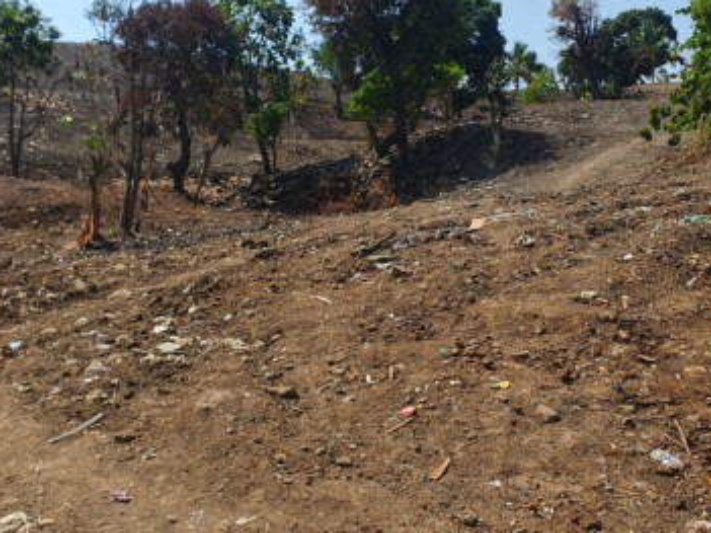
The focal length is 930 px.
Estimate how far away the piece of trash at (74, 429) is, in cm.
542.2
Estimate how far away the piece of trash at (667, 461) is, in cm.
447.3
